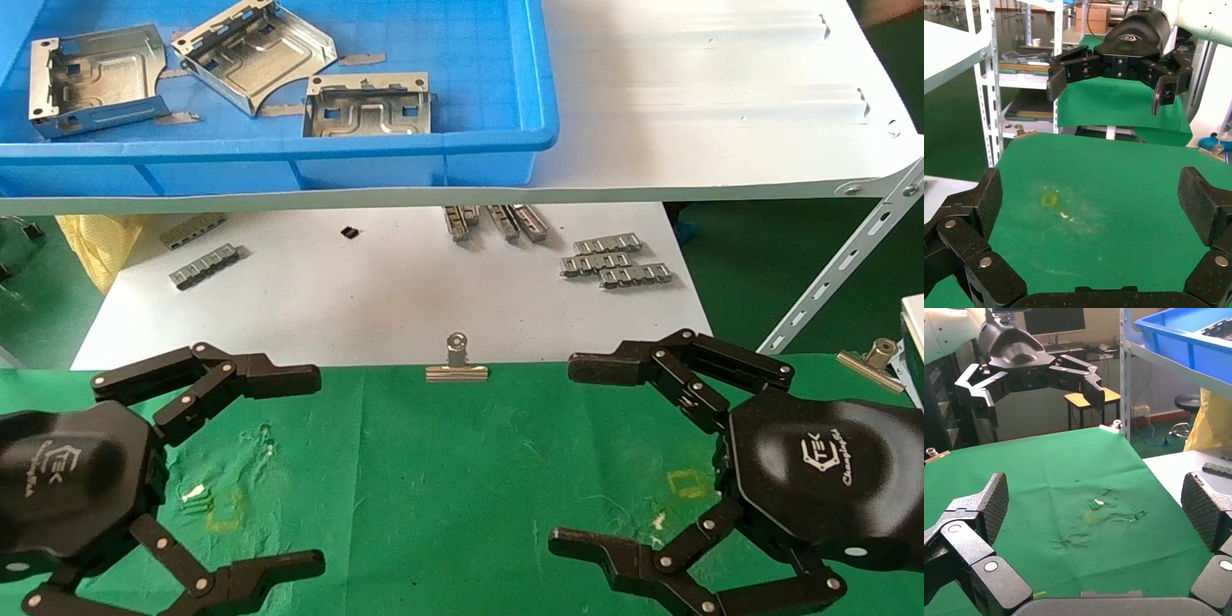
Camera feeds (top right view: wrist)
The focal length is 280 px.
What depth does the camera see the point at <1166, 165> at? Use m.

It's about 0.727 meters away.

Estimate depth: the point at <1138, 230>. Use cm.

Approximately 53.7 centimeters.

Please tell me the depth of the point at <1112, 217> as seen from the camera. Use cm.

55.9 centimeters or so.

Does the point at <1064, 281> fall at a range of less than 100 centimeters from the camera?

Yes

